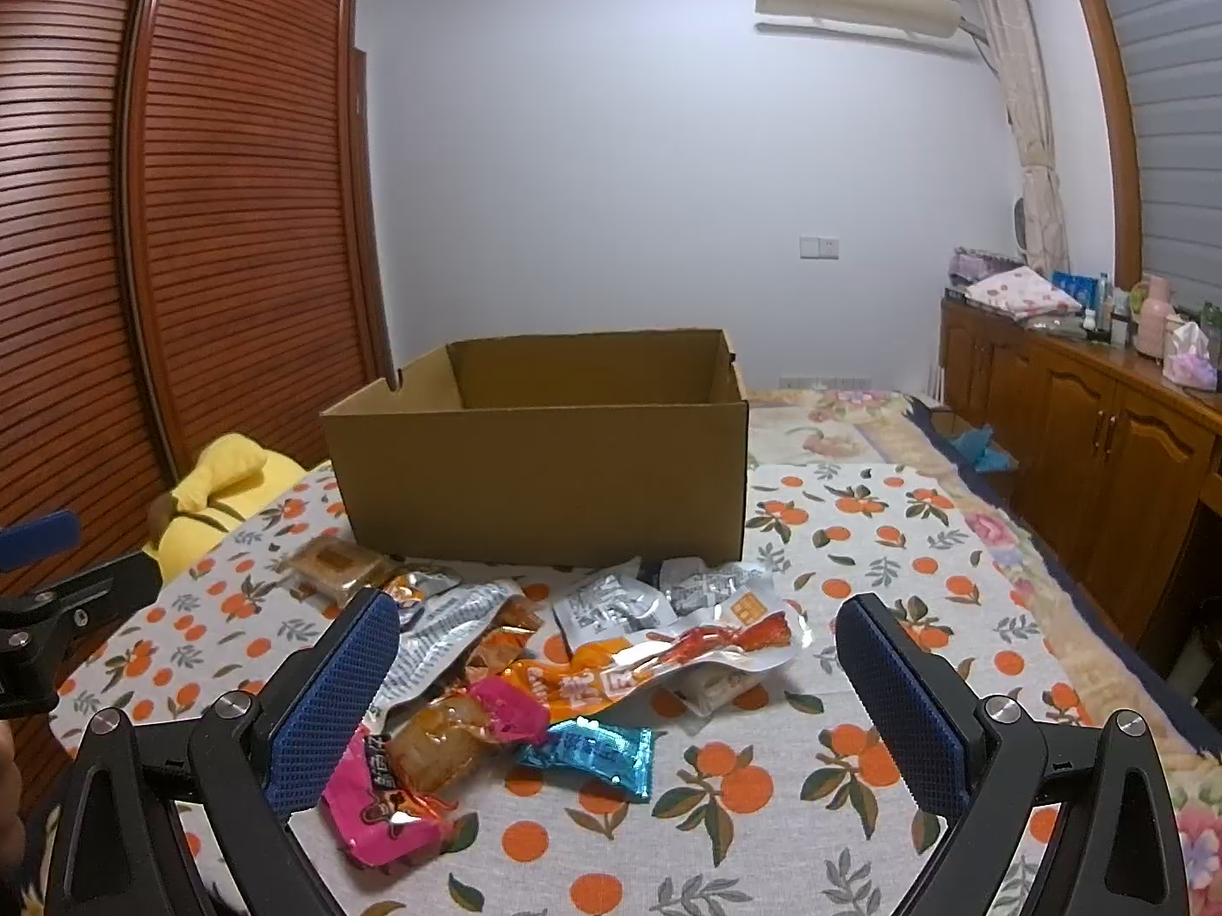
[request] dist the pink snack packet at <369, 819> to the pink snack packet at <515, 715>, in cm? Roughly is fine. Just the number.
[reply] 9
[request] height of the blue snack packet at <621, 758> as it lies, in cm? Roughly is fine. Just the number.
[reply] 2
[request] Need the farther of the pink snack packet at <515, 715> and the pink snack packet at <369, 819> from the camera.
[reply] pink snack packet at <515, 715>
